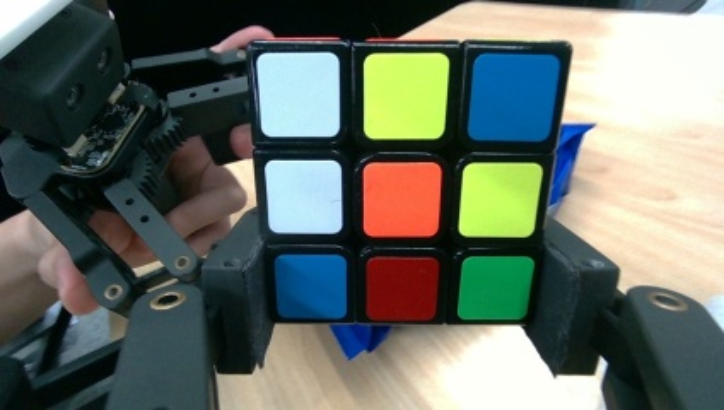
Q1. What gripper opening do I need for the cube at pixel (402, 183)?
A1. It's about 2.3in across.

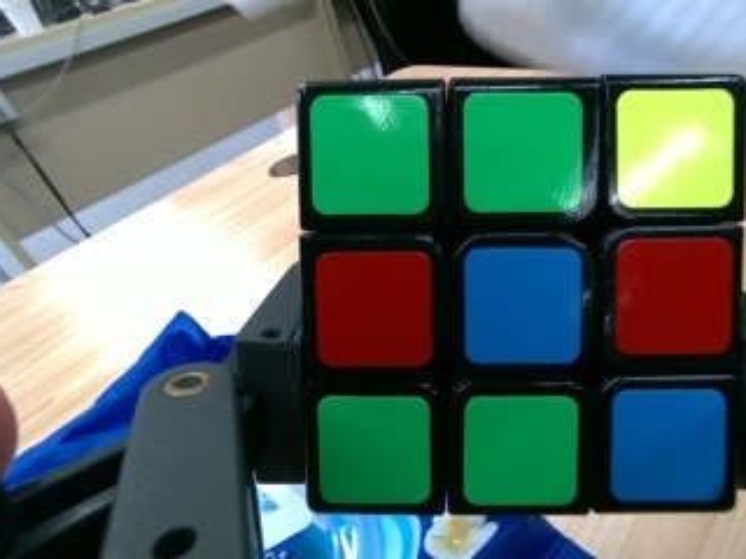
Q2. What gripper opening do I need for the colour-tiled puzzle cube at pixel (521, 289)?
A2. It's about 2.3in across.

